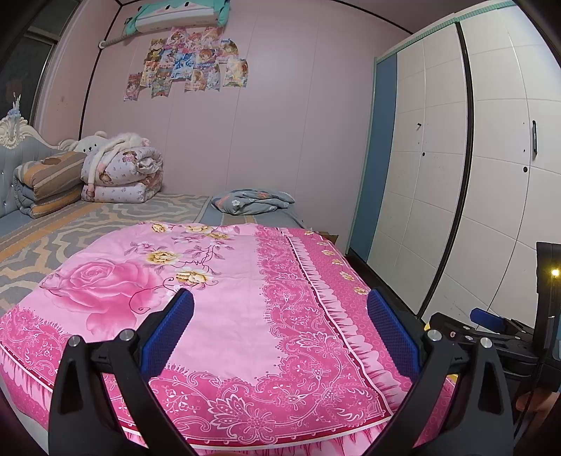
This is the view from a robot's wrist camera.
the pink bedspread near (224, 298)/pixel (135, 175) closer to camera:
pink bedspread near (224, 298)
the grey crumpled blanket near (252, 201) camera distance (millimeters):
1372
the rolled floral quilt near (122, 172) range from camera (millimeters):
1108
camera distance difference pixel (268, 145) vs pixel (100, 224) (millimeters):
904
